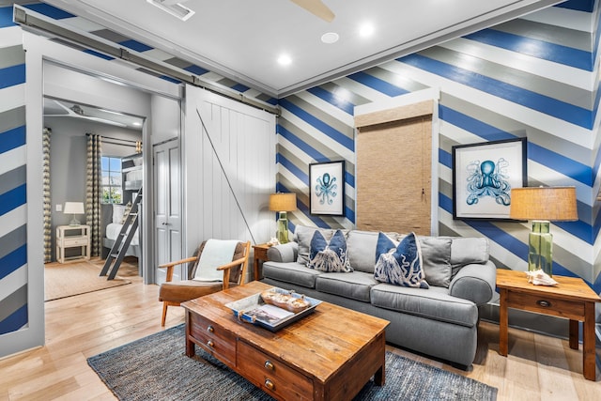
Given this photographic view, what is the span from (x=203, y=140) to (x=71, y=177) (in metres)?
4.33

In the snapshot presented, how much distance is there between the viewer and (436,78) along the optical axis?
308cm

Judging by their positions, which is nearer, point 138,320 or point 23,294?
point 23,294

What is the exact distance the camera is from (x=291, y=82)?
4184 mm

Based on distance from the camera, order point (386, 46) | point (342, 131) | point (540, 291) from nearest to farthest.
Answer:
point (540, 291), point (386, 46), point (342, 131)

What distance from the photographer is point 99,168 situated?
629 centimetres

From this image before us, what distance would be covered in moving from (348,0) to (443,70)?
1.30 m

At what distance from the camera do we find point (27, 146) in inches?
91.4

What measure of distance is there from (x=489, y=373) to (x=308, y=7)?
113 inches

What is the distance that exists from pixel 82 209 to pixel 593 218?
7820 millimetres

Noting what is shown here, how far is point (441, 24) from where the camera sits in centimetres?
286

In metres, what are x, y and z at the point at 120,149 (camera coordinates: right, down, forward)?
(-4.34, -1.22, 6.75)

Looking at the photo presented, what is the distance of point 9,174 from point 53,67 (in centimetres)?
196

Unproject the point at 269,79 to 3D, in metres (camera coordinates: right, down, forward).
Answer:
(-0.45, -1.77, 4.09)

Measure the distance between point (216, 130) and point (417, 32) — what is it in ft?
8.68

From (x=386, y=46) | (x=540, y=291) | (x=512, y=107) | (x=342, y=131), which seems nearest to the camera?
(x=540, y=291)

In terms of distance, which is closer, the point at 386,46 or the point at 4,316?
the point at 4,316

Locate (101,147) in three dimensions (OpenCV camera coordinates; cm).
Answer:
(-453, -120, 639)

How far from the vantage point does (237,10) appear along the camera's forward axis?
2641mm

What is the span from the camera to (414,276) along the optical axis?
245 centimetres

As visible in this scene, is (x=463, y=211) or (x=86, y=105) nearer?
(x=463, y=211)

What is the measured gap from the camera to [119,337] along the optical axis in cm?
254

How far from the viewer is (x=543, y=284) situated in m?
2.15
